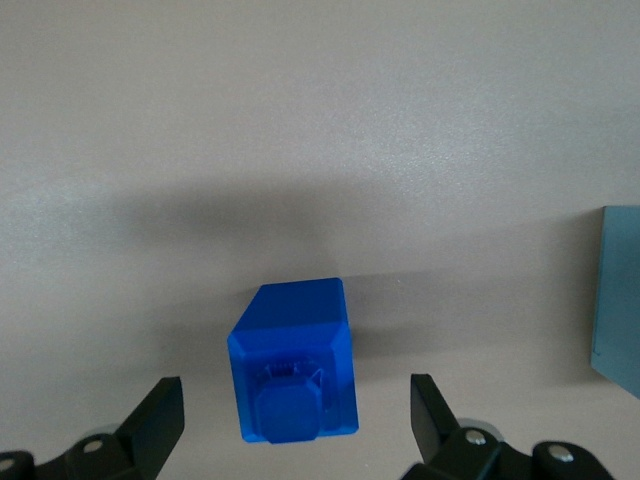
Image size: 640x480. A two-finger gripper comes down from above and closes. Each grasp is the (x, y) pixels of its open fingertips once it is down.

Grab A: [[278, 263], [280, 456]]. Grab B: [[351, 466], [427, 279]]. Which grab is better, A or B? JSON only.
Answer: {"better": "A", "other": "slips"}

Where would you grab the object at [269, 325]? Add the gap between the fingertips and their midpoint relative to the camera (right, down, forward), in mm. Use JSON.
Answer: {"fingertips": [[215, 370], [379, 356]], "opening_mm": 68, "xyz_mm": [-11, 51, 159]}

